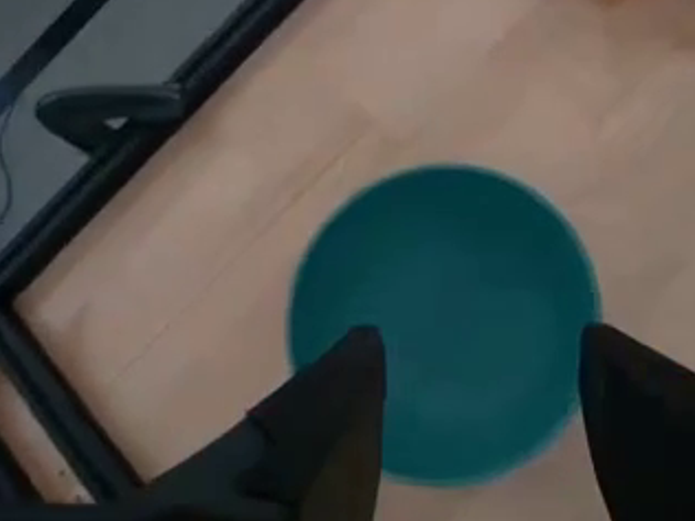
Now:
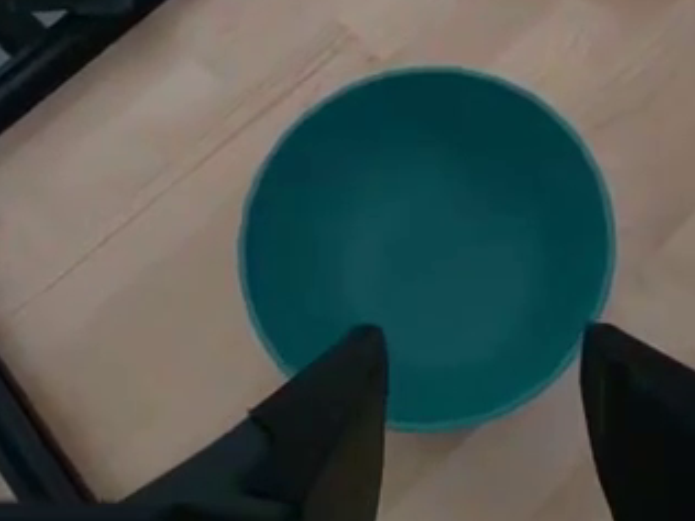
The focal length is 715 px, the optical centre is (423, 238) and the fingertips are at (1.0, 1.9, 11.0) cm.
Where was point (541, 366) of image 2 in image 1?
[548, 419]
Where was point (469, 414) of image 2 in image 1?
[488, 468]
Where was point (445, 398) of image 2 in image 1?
[465, 454]
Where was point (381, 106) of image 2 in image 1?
[398, 201]
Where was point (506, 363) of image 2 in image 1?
[517, 421]
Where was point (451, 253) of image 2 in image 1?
[469, 318]
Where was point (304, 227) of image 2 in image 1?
[340, 307]
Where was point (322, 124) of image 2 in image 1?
[348, 221]
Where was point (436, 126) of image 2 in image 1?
[447, 211]
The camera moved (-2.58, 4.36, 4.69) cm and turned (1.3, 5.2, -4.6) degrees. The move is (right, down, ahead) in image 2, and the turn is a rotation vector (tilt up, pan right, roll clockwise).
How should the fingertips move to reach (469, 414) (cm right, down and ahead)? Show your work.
Match in image 1: (488, 468)
Lens distortion: small
With the camera's turn undone = (488, 468) rotated by (-1.3, -5.2, 4.6) degrees = (404, 487)
Parallax in y = 487 - 414 = 73 px
Pixels from centre = 487 - 238 = 249 px
Depth = (focal length · move down - pixels from centre · move ahead) / parallax = (715 · 4.36 - 249 · 4.69) / 73 = (3117.4 - 1167.81) / 73 = 1949.59 / 73 = 26.7 cm
Right of the camera = (x - centre x) · depth / focal length = (469 - 423) · 26.7 / 715 = 1.7 cm
Down from the camera = (y - centre y) · depth / focal length = (414 - 238) · 26.7 / 715 = 6.6 cm
Offset = (right, down, depth) - fingertips = (1.7, 6.6, 26.7) - (1.0, 1.9, 11.0) = (0.7, 4.7, 15.7) cm
Between the fingers? no
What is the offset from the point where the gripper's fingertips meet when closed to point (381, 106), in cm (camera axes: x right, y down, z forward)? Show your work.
Match in image 1: (398, 201)
Lens distortion: small
With the camera's turn undone = (398, 201) rotated by (-1.3, -5.2, 4.6) degrees = (335, 213)
Parallax in y = 213 - 106 = 107 px
Pixels from centre = 213 - 238 = -25 px
Depth = (focal length · move down - pixels from centre · move ahead) / parallax = (715 · 4.36 - (-25) · 4.69) / 107 = (3117.4 - (-117.25)) / 107 = 3234.65 / 107 = 30.2 cm
Right of the camera = (x - centre x) · depth / focal length = (381 - 423) · 30.2 / 715 = -1.8 cm
Down from the camera = (y - centre y) · depth / focal length = (106 - 238) · 30.2 / 715 = -5.6 cm
Offset = (right, down, depth) - fingertips = (-1.8, -5.6, 30.2) - (1.0, 1.9, 11.0) = (-2.8, -7.5, 19.2) cm
Between the fingers? no
